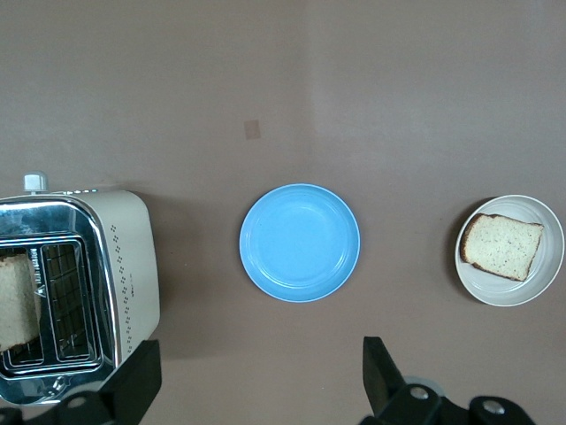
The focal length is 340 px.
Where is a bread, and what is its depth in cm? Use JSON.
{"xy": [500, 245], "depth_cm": 59.0}
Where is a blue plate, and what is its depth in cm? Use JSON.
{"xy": [299, 235], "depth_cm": 57.9}
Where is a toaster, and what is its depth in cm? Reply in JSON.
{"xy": [85, 239], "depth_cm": 38.6}
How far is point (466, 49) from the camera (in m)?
0.567
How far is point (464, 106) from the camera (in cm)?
57.8
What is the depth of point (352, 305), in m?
0.606
